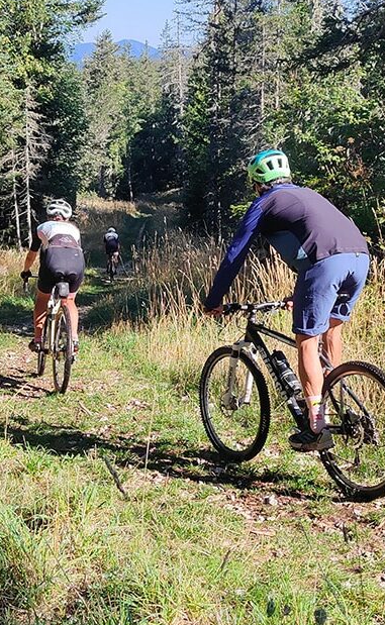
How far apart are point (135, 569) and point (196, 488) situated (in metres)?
1.54

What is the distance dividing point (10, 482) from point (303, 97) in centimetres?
1778

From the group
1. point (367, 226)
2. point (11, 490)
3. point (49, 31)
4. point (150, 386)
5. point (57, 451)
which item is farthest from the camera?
point (49, 31)

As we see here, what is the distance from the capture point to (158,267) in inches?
462

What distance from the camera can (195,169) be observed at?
33595 millimetres

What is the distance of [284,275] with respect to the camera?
7.33m

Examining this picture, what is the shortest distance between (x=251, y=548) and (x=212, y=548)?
27cm

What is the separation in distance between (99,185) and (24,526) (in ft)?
230

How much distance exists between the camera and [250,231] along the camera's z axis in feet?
12.9

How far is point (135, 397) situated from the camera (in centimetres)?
649

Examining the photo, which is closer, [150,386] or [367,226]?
[150,386]

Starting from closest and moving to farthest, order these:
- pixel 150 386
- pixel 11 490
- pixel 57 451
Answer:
pixel 11 490 < pixel 57 451 < pixel 150 386

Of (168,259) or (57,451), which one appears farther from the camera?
(168,259)

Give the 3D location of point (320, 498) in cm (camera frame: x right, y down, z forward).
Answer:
(86, 124, 410)

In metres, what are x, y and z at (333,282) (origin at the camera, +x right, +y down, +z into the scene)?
(0.88, -0.19, 3.81)

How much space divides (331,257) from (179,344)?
375cm

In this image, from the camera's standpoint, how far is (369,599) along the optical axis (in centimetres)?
289

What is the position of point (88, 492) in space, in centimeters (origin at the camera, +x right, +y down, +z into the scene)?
(-60, 104, 354)

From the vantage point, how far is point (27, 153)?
26.4 meters

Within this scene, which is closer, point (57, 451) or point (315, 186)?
point (57, 451)

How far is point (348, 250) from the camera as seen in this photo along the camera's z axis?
380 centimetres

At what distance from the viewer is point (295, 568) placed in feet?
10.5

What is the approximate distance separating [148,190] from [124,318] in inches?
2276
